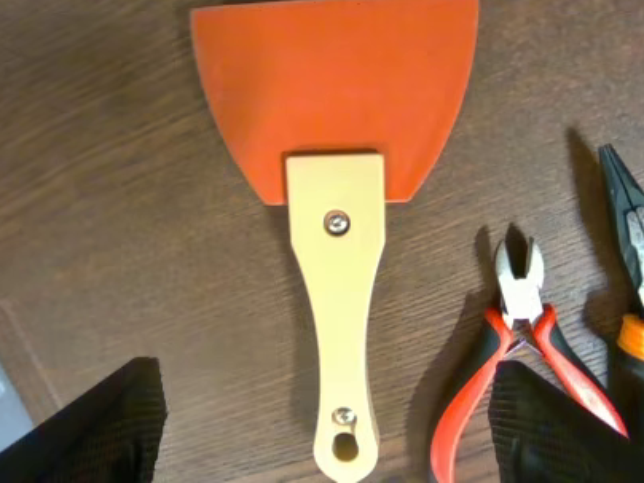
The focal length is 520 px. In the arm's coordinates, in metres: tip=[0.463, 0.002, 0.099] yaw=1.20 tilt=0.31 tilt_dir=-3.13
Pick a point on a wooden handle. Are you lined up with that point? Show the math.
Wooden handle: at (337, 180)
Going straight down, the gripper lands at: (352, 255)
Gap right in the picture ≈ -0.006 m
Gap up in the picture ≈ 0.028 m
Picture right, in the arm's axes = (cos(yaw), sin(yaw)) = (cos(1.20), sin(1.20)) = (0.362, 0.932)
Picture up, in the arm's axes = (-sin(yaw), cos(yaw)) = (-0.932, 0.362)
Move = gap right × picture right + gap up × picture up = -0.006 × (0.362, 0.932) + 0.028 × (-0.932, 0.362) = (-0.028, 0.005) m
Goal = tip + move = (0.463, 0.002) + (-0.028, 0.005) = (0.435, 0.007) m
Length of the move = √((-0.028)² + 0.005²) = 0.028 m
Lined up (within 0.02 m)? 0.028 ≥ 0.02, so no
